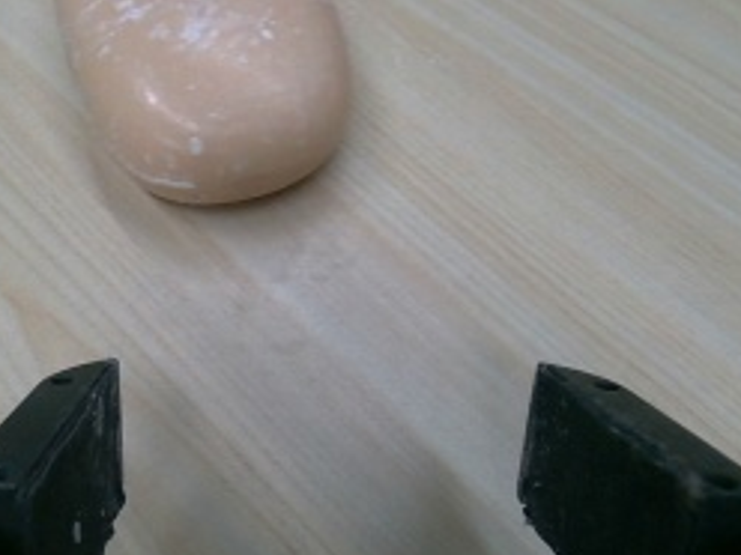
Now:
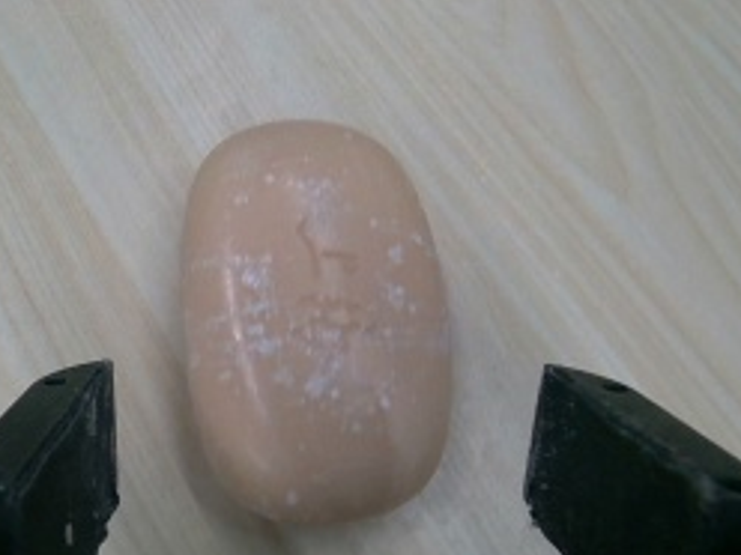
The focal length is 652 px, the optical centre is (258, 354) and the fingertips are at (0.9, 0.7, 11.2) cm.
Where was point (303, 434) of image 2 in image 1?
[188, 77]
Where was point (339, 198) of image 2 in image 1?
out of view
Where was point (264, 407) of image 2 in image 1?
[141, 61]
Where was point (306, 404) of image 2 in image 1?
[185, 49]
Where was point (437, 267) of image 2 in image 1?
out of view
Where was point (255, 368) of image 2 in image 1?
[129, 34]
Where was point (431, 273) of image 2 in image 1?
out of view
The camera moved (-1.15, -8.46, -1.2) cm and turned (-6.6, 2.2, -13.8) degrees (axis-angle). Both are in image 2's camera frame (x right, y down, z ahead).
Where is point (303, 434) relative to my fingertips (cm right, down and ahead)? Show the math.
Same point in image 1: (188, 77)
Lens distortion: small
Corrected for the turn = (188, 77) rotated by (6.6, -2.2, 13.8) degrees = (240, -30)
Shift in y = -30 - 434 = -464 px
Pixels from centre = -30 - 354 = -384 px
Depth = (focal length * move down - pixels from centre * move ahead) / shift = (652 * (-8.46) - (-384) * (-1.2)) / (-464) = (-5515.92 - 460.8) / (-464) = -5976.72 / (-464) = 12.9 cm
Right of the camera = (x - centre x) * depth / focal length = (303 - 258) * 12.9 / 652 = 0.9 cm
Down from the camera = (y - centre y) * depth / focal length = (434 - 354) * 12.9 / 652 = 1.6 cm
Offset = (right, down, depth) - fingertips = (0.9, 1.6, 12.9) - (0.9, 0.7, 11.2) = (0.0, 0.9, 1.7) cm
Between the fingers? maybe
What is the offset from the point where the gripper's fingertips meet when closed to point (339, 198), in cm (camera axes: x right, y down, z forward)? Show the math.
Same point in image 1: out of view, so can't triangulate
Depth by eye ~ 14.0 cm
Right of the camera = (x - centre x) * depth / focal length = (339 - 258) * 14.0 / 652 = 1.7 cm
Down from the camera = (y - centre y) * depth / focal length = (198 - 354) * 14.0 / 652 = -3.3 cm
Offset = (right, down, depth) - fingertips = (1.7, -3.3, 14.0) - (0.9, 0.7, 11.2) = (0.8, -4.0, 2.8) cm
Between the fingers? no
